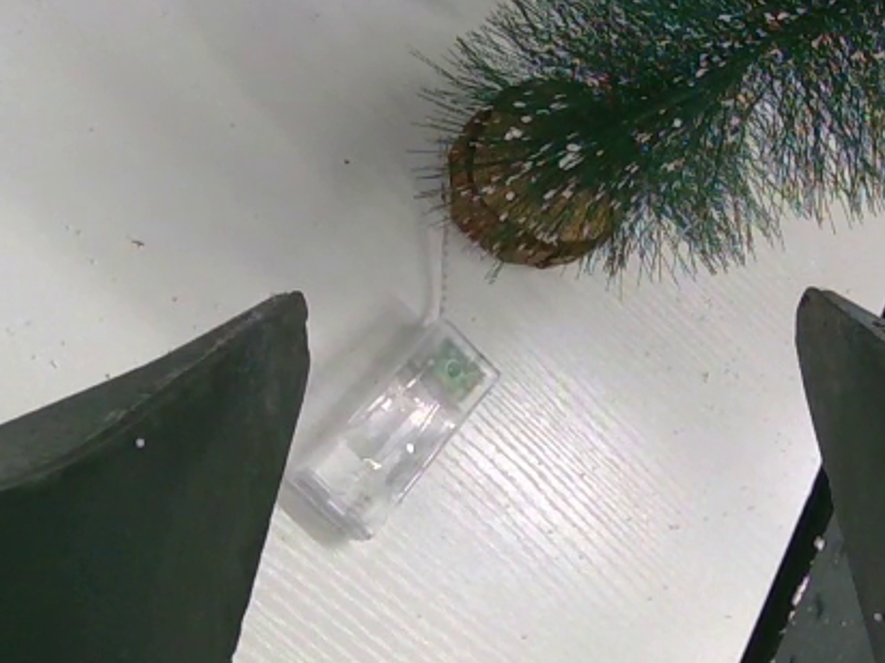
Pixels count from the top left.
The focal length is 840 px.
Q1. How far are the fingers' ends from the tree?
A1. The distance from the fingertips to the tree is 12.5 cm.

